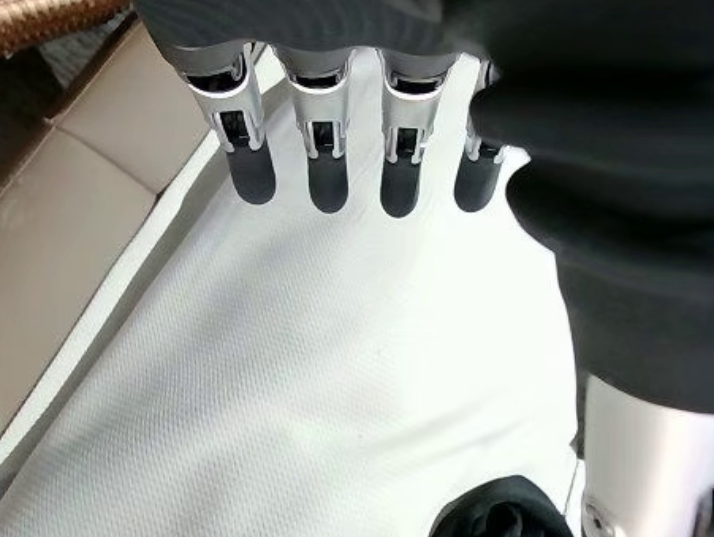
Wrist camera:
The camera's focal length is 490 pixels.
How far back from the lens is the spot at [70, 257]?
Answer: About 12.0 inches from the camera.
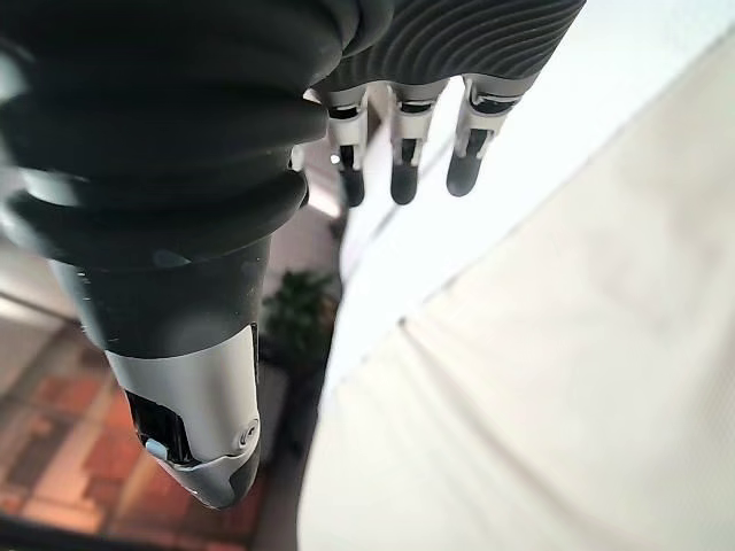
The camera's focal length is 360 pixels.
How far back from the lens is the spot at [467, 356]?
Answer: About 18.2 inches from the camera.
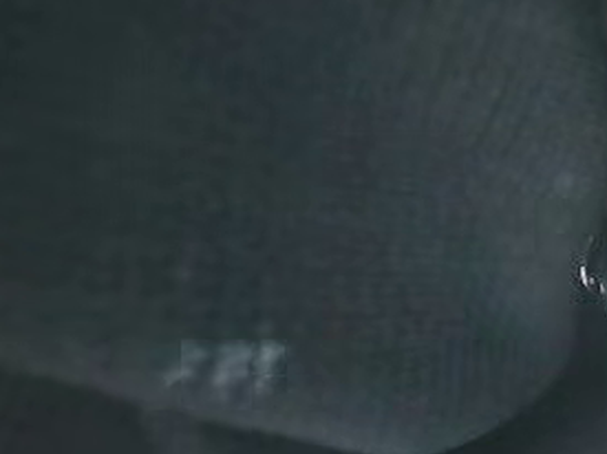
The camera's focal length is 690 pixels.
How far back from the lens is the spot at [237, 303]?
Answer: About 2.7 inches from the camera.
